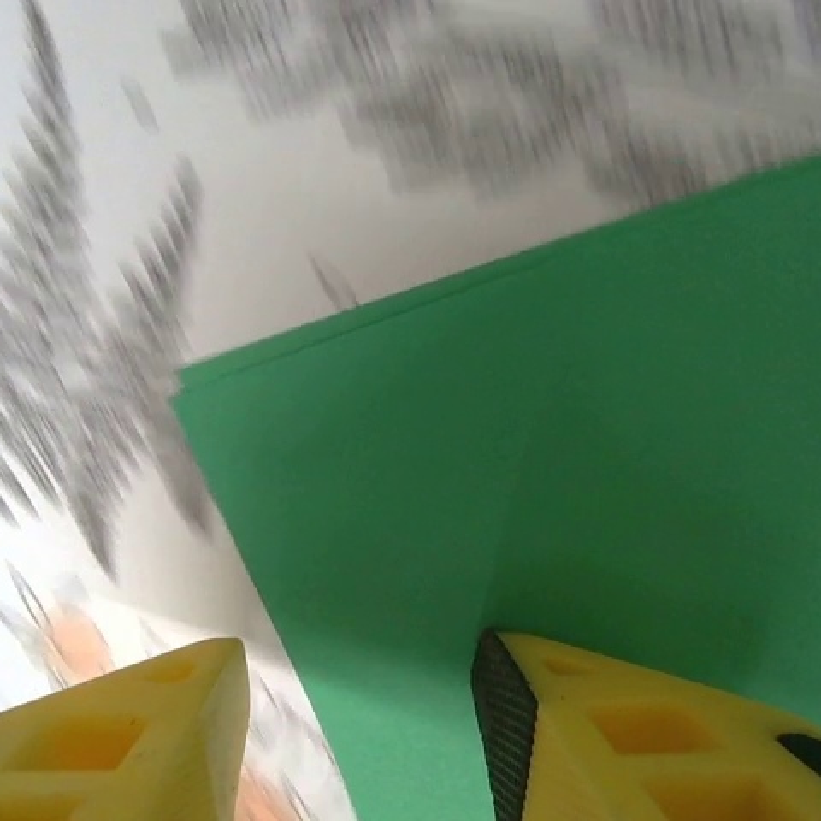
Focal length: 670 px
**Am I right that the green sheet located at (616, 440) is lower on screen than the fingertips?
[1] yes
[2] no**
2

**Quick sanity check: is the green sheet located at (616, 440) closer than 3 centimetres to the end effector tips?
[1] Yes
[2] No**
2

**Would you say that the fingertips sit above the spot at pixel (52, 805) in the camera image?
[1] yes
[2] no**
1

